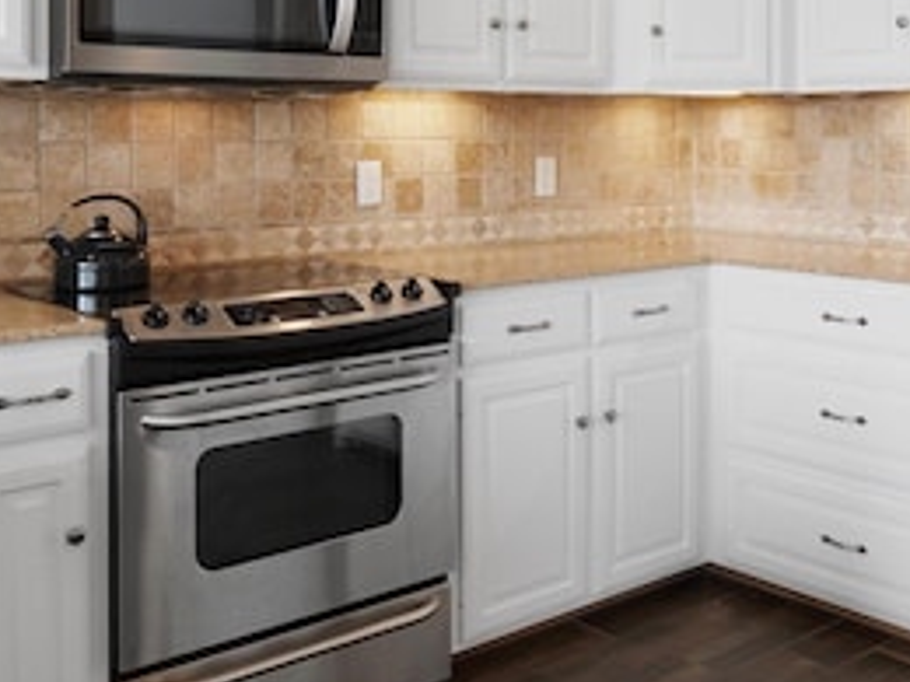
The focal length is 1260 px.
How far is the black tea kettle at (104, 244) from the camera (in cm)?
259.0
